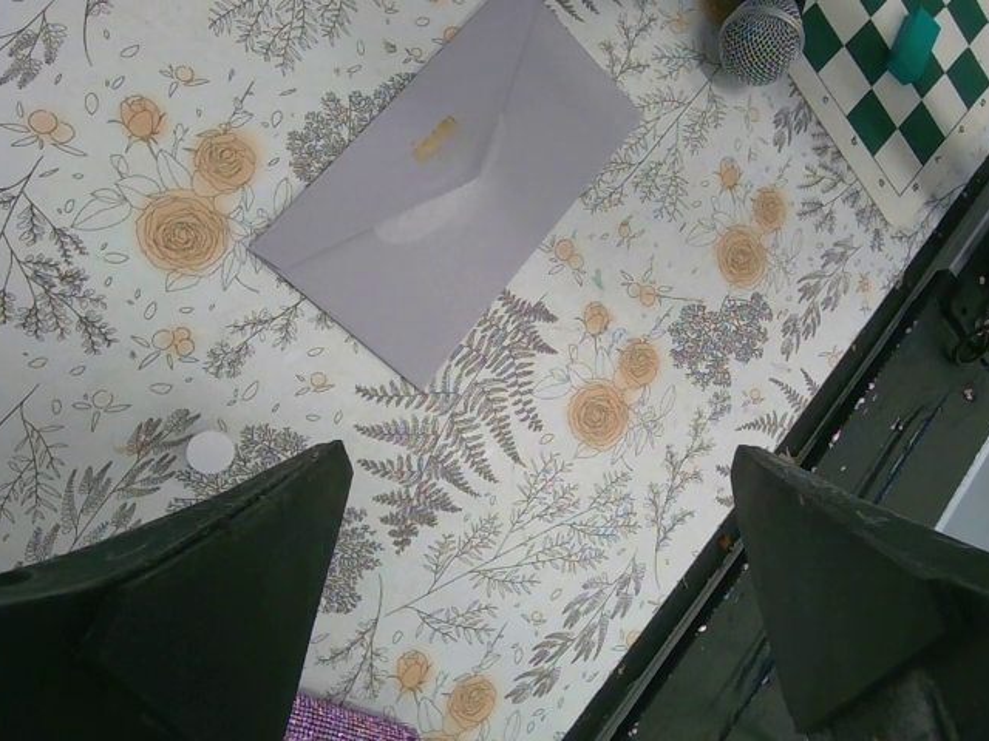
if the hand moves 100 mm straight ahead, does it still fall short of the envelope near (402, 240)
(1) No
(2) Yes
2

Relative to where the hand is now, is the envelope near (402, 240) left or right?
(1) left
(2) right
1

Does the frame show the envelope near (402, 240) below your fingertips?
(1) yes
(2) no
2

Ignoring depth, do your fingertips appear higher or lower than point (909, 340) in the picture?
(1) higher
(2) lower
2

